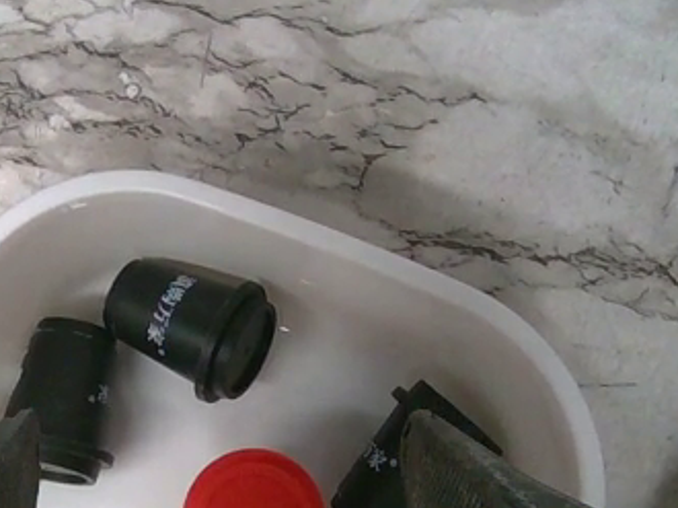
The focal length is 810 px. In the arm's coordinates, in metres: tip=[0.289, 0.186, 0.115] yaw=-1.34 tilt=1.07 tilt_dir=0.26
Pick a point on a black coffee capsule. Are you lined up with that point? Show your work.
Black coffee capsule: at (202, 321)
Going straight down, the gripper lands at: (226, 455)
Gap right in the image ≈ -0.008 m
Gap up in the image ≈ 0.037 m
Image right, in the arm's axes = (cos(yaw), sin(yaw)) = (cos(-1.34), sin(-1.34)) = (0.229, -0.973)
Image up, in the arm's axes = (-sin(yaw), cos(yaw)) = (0.973, 0.229)
Move = gap right × image right + gap up × image up = -0.008 × (0.229, -0.973) + 0.037 × (0.973, 0.229) = (0.034, 0.016) m
New position = tip + move = (0.289, 0.186) + (0.034, 0.016) = (0.323, 0.202) m
Distance to move = √(0.034² + 0.016²) = 0.038 m
Lined up (within 0.02 m)? 0.038 ≥ 0.02, so no
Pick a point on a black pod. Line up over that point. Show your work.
Black pod: at (60, 387)
Going straight down, the gripper lands at: (226, 455)
Gap right in the image ≈ -0.047 m
Gap up in the image ≈ 0.019 m
Image right, in the arm's axes = (cos(yaw), sin(yaw)) = (cos(-1.34), sin(-1.34)) = (0.229, -0.973)
Image up, in the arm's axes = (-sin(yaw), cos(yaw)) = (0.973, 0.229)
Move = gap right × image right + gap up × image up = -0.047 × (0.229, -0.973) + 0.019 × (0.973, 0.229) = (0.008, 0.050) m
New position = tip + move = (0.289, 0.186) + (0.008, 0.050) = (0.297, 0.236) m
Distance to move = √(0.008² + 0.050²) = 0.051 m
Already lined up (within 0.02 m)? 0.051 ≥ 0.02, so no
